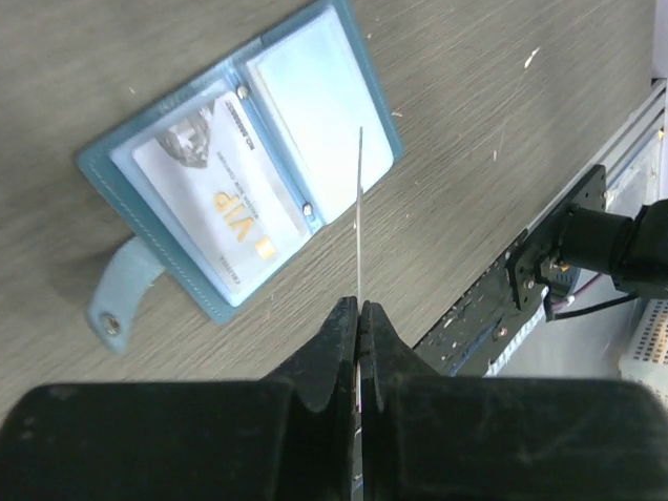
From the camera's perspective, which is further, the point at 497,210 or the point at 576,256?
the point at 576,256

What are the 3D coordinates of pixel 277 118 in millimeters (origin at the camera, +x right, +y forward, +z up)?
(-28, 230, 66)

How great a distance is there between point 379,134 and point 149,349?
17.4 centimetres

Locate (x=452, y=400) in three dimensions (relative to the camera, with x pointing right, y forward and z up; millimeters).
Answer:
(9, 33, -11)

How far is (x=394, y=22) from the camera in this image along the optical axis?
0.272m

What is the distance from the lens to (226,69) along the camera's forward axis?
0.215 meters

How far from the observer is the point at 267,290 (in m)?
0.263

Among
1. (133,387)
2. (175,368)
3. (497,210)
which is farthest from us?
(497,210)

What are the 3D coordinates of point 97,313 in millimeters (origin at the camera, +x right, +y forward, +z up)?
(-104, 207, -28)

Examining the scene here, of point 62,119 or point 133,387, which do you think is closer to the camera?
point 133,387

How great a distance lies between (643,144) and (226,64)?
1.976 ft

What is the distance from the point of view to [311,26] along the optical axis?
232 millimetres

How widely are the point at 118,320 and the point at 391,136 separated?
18.7 centimetres

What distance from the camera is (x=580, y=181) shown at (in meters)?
0.492

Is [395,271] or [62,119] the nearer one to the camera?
[62,119]

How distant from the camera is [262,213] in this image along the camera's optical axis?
239 mm

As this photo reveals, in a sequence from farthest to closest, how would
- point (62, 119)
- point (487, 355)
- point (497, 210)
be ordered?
point (487, 355), point (497, 210), point (62, 119)

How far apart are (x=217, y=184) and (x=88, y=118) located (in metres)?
0.058

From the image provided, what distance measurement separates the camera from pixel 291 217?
0.250 m

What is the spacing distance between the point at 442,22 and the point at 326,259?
176mm

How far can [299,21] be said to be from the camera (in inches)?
9.10

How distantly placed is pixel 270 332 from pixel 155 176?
11.3 cm

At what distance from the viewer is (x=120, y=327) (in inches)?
8.43
